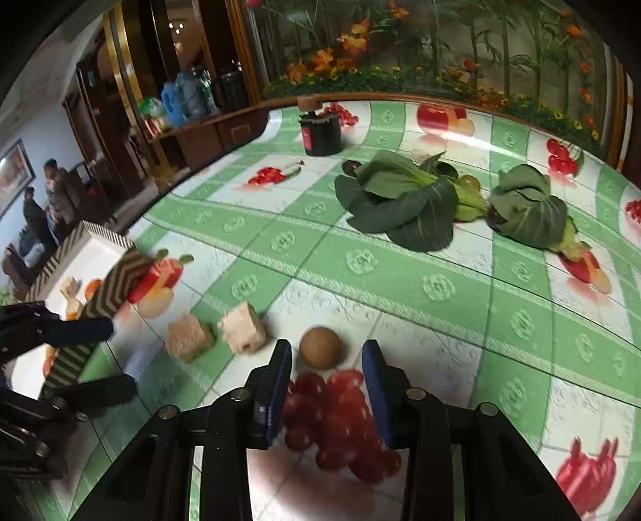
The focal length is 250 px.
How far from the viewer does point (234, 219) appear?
9.46 inches

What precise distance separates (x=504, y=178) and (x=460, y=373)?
0.188 metres

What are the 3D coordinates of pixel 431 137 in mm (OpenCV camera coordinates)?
(163, -222, 296)

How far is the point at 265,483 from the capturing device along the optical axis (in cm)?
9.4

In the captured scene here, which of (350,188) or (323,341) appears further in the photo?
(350,188)

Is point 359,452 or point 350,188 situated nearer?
point 359,452

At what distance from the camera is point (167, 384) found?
135mm

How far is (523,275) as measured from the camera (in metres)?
0.148

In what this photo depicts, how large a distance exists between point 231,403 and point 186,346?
0.279 feet

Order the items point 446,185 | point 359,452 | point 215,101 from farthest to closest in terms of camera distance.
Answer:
point 215,101, point 446,185, point 359,452

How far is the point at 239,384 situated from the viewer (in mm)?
132

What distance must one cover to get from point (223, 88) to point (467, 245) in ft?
4.703

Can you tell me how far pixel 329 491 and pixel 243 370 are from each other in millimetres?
85

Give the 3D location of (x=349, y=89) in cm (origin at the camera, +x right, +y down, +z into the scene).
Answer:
(12.1, -87.3, 84.2)

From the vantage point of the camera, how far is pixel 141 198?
8.112 ft

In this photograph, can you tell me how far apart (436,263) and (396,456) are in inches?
5.20

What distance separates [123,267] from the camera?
183mm

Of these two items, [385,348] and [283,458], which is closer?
[283,458]

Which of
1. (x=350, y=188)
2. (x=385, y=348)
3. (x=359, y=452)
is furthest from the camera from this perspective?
(x=350, y=188)

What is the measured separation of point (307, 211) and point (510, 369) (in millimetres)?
211

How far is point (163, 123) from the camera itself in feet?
3.915

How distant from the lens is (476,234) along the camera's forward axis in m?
0.183

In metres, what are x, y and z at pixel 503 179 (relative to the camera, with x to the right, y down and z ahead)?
(0.173, -0.101, 0.173)
